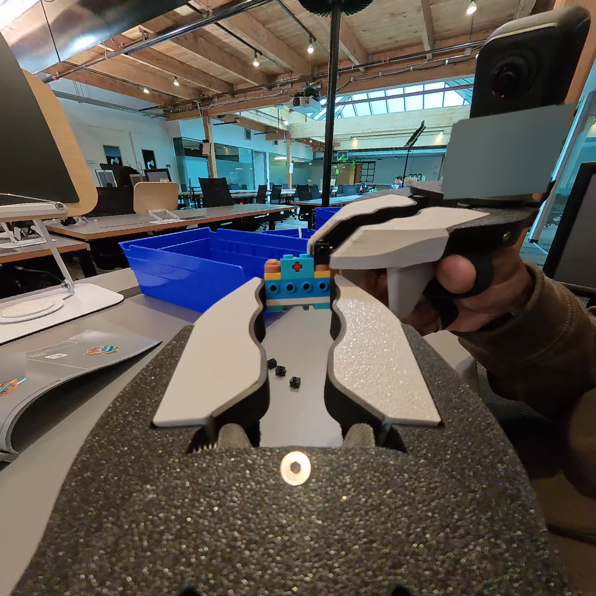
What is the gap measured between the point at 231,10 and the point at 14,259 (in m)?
3.992

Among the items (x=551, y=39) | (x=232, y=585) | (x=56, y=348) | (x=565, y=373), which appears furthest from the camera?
(x=56, y=348)

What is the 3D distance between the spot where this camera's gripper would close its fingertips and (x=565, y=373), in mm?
239

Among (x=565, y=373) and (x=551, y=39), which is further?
(x=565, y=373)

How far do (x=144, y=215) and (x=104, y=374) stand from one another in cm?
232.8

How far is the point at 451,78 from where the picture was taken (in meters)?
4.528

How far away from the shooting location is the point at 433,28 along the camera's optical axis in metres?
4.126

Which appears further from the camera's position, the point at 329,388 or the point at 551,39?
the point at 551,39

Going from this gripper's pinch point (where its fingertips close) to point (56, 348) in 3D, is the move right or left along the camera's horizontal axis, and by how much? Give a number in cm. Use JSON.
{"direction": "left", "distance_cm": 30.3}

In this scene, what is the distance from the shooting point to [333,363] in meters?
0.078

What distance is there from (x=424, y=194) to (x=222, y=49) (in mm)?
6781

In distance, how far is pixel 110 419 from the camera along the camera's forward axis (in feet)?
0.205

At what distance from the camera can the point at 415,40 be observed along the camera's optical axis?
172.16 inches

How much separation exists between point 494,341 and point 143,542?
0.242 meters

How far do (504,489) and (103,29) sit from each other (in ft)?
14.601

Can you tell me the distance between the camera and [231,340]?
86 millimetres

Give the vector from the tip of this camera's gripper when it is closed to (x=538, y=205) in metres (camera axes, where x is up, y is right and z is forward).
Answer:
(0.048, 0.148, 0.010)

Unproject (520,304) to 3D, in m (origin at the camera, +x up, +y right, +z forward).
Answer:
(-0.005, 0.166, 0.186)

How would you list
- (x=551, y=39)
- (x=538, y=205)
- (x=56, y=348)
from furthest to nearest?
(x=56, y=348) → (x=538, y=205) → (x=551, y=39)

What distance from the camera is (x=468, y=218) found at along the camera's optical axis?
12.7 centimetres

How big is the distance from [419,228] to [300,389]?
0.696 ft

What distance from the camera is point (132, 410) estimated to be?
6.4 cm

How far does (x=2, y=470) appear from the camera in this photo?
0.192 metres

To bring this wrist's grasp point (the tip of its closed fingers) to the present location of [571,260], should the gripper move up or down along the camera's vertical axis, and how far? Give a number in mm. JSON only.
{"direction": "up", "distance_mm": 87}

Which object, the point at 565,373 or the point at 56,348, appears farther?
the point at 56,348

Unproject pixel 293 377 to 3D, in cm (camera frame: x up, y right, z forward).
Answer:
(-8.9, -0.5, 27.8)

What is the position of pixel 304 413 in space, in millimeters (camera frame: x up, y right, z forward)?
(-113, 6, 245)
